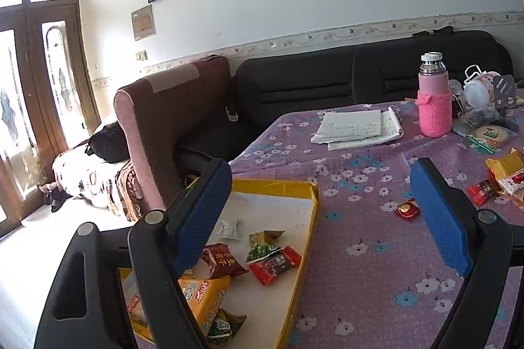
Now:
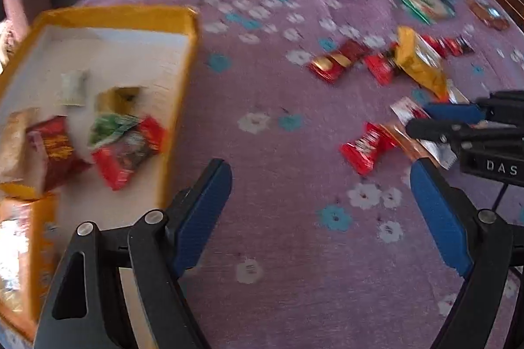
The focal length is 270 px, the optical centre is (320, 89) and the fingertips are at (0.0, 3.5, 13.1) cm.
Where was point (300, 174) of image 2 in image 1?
[385, 276]
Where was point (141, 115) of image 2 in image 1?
[283, 246]
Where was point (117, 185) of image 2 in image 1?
[265, 282]
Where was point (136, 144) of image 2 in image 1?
[280, 261]
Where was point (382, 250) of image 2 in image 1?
[435, 317]
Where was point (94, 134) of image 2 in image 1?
[251, 255]
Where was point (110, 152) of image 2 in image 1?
[262, 265]
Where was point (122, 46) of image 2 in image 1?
[263, 205]
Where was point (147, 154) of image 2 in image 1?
[287, 266]
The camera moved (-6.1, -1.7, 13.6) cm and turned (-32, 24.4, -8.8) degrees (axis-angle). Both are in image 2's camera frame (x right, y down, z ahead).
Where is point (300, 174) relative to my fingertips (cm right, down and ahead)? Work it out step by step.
Match in image 1: (385, 276)
Lens distortion: too large to triangulate
Depth by eye ≈ 20.3 cm
Right of the camera ≈ -1.6 cm
Down from the camera ≈ 6.7 cm
Offset = (right, down, depth) − fingertips = (-1.6, 6.7, 20.3) − (0.0, 3.5, 13.1) = (-1.6, 3.2, 7.2) cm
Would closing now pinch that exact spot? no
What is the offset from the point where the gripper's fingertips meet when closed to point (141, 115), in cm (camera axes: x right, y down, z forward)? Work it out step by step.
Match in image 1: (283, 246)
Lens distortion: too large to triangulate
Depth by eye ≈ 19.6 cm
Right of the camera ≈ -15.6 cm
Down from the camera ≈ 2.3 cm
Offset = (right, down, depth) − fingertips = (-15.6, 2.3, 19.6) − (0.0, 3.5, 13.1) = (-15.6, -1.2, 6.5) cm
Would closing now pinch that exact spot? no
